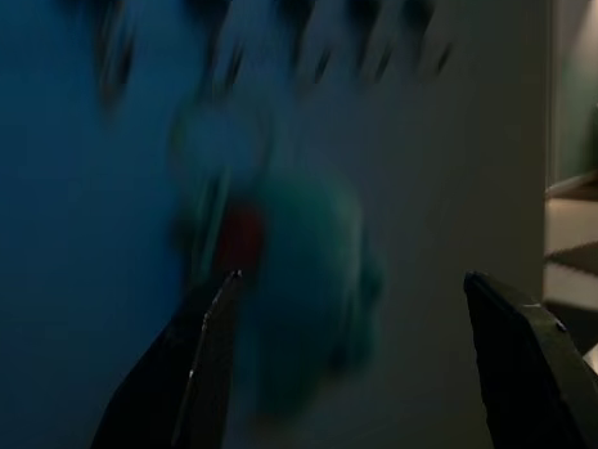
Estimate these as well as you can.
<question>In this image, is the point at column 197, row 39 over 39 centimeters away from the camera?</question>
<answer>No.</answer>
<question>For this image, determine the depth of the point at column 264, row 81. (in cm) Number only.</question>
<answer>23.4</answer>
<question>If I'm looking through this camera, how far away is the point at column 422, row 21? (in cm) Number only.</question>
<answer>29.2</answer>
